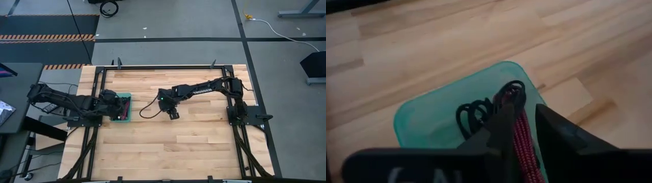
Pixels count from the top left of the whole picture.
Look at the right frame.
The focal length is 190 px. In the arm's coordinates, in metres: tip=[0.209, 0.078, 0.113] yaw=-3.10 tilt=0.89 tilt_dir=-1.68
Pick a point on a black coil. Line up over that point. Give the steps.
Black coil: pixel (475, 115)
Where the gripper would land: (498, 151)
Gap right in the image ~ -0.031 m
Gap up in the image ~ 0.034 m
Image right, in the arm's axes = (cos(yaw), sin(yaw)) = (cos(-3.10), sin(-3.10)) = (-0.999, -0.042)
Image up, in the arm's axes = (-sin(yaw), cos(yaw)) = (0.042, -0.999)
Move = gap right * image right + gap up * image up = -0.031 * (-0.999, -0.042) + 0.034 * (0.042, -0.999) = (0.032, -0.033) m
New position = tip + move = (0.209, 0.078) + (0.032, -0.033) = (0.241, 0.045) m
Length of the move = sqrt(0.032**2 + (-0.033)**2) = 0.046 m
Lined up before the move (within 0.02 m)? 0.046 >= 0.02, so no
